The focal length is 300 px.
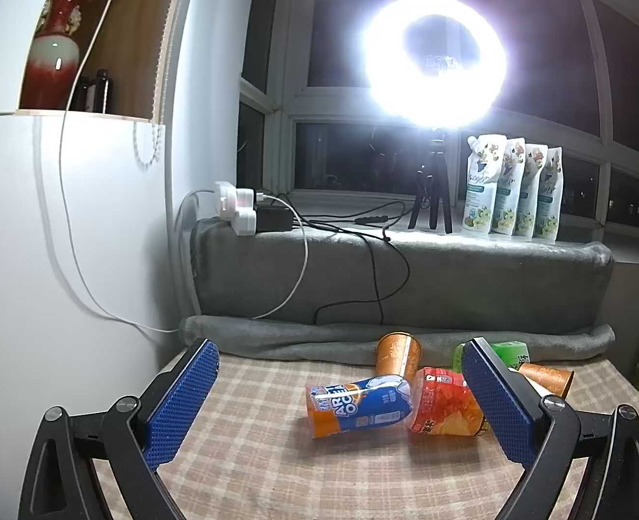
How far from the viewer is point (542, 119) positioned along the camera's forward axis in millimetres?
978

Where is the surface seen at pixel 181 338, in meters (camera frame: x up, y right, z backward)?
(-0.140, -0.248, -0.485)

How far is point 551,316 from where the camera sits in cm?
44.6

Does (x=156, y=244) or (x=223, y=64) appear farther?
(x=223, y=64)

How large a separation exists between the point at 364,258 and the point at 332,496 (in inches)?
13.52

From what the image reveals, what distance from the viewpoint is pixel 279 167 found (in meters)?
1.186

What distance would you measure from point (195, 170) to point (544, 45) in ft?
5.328

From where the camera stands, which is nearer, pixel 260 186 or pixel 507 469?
pixel 507 469

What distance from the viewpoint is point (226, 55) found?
0.599m

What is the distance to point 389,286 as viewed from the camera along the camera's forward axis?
0.476m

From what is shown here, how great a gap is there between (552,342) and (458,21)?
2.098 feet

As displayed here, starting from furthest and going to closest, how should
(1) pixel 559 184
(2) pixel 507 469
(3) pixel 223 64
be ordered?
(3) pixel 223 64 > (1) pixel 559 184 > (2) pixel 507 469

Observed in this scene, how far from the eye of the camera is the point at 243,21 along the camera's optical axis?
62.6cm

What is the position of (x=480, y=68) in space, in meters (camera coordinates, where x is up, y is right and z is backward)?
(0.385, 0.315, -0.447)

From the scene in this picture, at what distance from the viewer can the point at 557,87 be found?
3.020 ft

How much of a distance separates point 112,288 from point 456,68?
749mm

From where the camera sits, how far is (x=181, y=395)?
3.21 inches

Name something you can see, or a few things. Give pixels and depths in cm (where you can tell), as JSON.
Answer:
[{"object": "red-orange cup", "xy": [444, 411], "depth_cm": 28.3}, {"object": "white cabinet", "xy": [53, 272]}, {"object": "blue-orange cup", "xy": [359, 406], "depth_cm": 31.2}, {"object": "power strip", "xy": [239, 208], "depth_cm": 47.8}]
